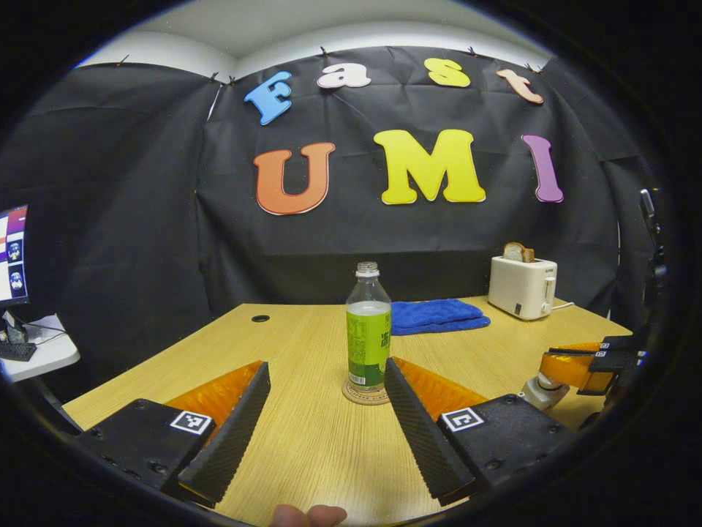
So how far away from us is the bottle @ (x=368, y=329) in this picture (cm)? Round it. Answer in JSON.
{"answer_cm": 26}
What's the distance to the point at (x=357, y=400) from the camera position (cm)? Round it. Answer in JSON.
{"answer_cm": 26}
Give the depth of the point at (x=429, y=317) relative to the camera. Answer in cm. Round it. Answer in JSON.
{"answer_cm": 51}
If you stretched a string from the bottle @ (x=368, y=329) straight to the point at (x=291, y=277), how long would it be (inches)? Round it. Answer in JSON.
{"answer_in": 21}
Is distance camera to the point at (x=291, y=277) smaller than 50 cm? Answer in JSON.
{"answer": false}
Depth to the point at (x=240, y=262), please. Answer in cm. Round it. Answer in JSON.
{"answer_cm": 75}
